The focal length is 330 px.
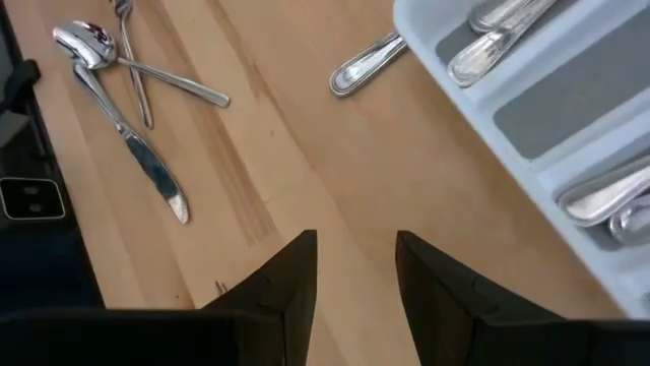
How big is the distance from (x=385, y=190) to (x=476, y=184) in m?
0.054

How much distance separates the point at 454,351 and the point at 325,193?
16.4 cm

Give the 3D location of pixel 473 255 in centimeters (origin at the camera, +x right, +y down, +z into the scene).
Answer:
(8.6, 4.1, 19.0)

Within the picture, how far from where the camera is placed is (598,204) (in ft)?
0.529

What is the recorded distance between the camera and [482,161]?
0.192 metres

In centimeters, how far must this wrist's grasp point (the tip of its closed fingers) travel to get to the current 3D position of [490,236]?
11.5

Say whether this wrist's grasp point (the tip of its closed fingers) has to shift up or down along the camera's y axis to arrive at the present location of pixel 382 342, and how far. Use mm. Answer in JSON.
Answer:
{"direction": "down", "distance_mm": 79}

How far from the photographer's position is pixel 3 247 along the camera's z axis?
0.924ft

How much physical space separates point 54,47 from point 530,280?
0.486 m

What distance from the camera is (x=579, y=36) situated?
16.9 centimetres

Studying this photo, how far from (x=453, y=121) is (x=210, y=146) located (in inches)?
7.19

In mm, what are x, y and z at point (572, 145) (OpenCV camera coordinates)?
(130, -21, 171)

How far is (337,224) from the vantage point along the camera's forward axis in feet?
0.724

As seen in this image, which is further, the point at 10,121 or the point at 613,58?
the point at 10,121

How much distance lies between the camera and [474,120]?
0.155 meters

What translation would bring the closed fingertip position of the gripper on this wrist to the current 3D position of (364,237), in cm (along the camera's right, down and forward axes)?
(1.4, 1.6, 10.4)

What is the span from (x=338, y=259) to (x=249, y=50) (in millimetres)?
176

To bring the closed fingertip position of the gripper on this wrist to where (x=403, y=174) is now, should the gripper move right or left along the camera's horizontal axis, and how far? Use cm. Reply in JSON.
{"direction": "right", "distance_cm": 3.8}

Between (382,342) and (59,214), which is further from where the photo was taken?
(59,214)

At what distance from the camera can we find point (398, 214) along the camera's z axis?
207 millimetres

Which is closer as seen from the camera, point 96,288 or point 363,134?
point 363,134

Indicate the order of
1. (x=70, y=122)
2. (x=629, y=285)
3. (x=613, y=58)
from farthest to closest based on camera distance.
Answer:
(x=70, y=122), (x=613, y=58), (x=629, y=285)

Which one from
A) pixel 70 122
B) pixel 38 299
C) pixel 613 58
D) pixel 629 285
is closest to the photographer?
pixel 629 285

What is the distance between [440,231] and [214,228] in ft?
0.546

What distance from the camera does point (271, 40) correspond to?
252mm

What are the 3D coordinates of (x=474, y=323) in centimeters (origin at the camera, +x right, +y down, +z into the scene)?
(2.7, 2.5, 5.9)

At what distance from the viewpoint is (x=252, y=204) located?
9.67 inches
